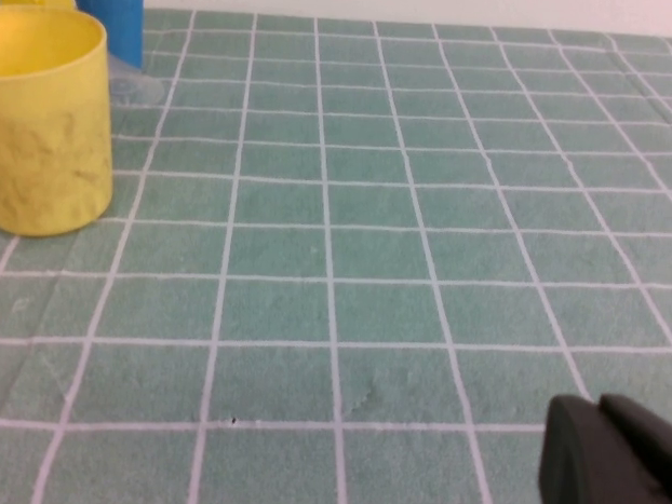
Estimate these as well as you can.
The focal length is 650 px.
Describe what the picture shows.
A green surface with a grid of pale lines, with a yellow cup and part of a blue object at the upper left and a dark gripper part at the lower right.
The point near column 46, row 118 is less than 60 cm from camera, true? Reply YES or NO.
YES
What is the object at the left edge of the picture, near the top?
A yellow cup
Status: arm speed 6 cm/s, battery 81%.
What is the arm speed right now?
The arm speed is 6 cm/s.
